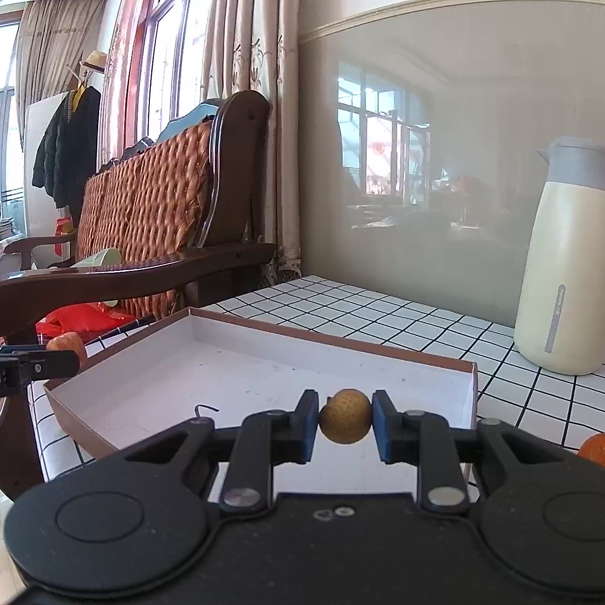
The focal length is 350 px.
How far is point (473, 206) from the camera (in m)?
0.502
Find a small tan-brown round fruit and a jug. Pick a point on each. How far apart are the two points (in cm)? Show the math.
Small tan-brown round fruit: at (344, 419), depth ≈ 12.4 cm
Jug: at (577, 257), depth ≈ 30.8 cm
Gap in the image plane ≈ 26.6 cm
Depth gap = 30.8 - 12.4 = 18.4 cm
Straight-line distance = √(gap in the image plane² + depth gap²) = √(26.6² + 18.4²) = 32.3 cm
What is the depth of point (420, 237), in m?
0.578
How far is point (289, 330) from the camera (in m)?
0.352
